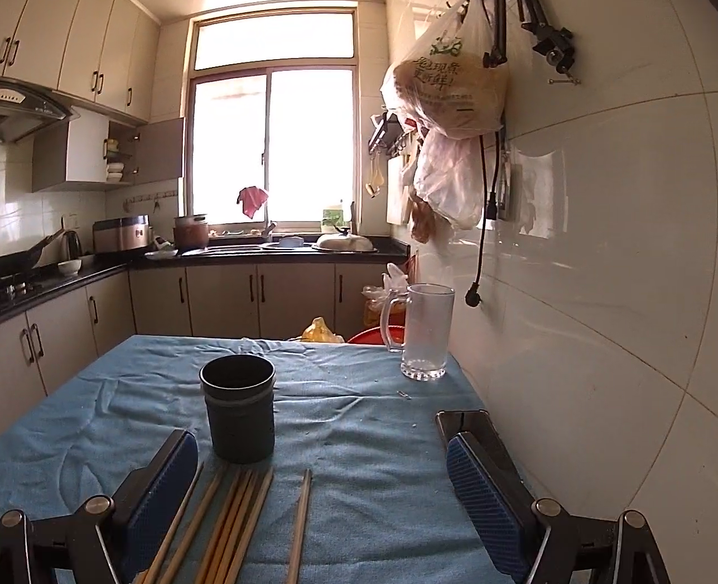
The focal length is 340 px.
Q1. Distance to the spot at <233, 114> exceeds distance to the spot at <407, 272> by how much?
A1. Around 1.5 ft.

Q2. Determine whether the spot at <384, 58> is positioned farther from the camera than the spot at <96, 123>.
A2. Yes.

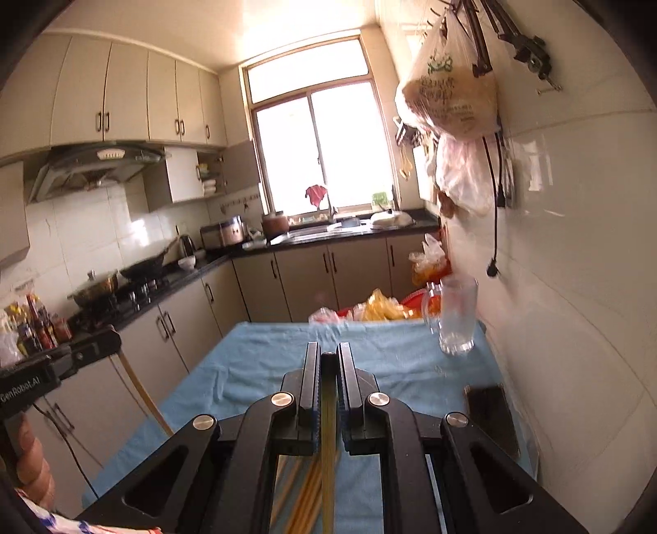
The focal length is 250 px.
Q3. Determine whether the spot at <221, 238> is positioned farther from the camera than the spot at <305, 218>.
A3. No.

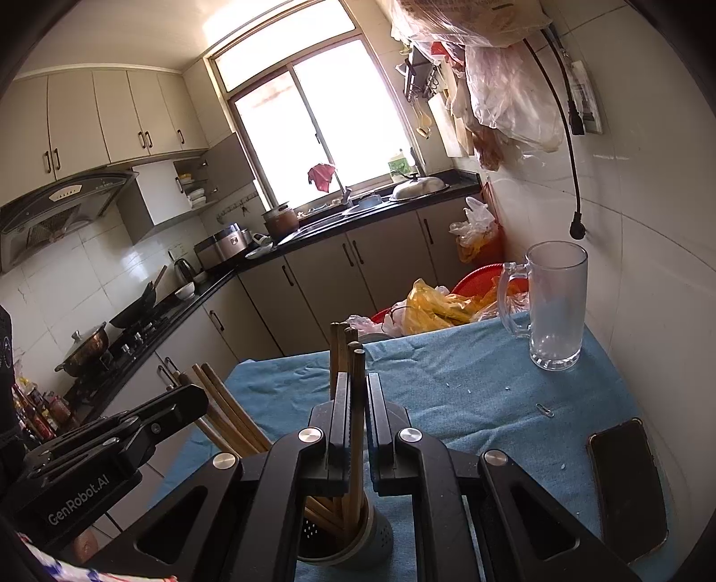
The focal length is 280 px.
Q4. Determine whether the spot at <362, 254> is positioned farther from the camera than the spot at <417, 478>.
A4. Yes.

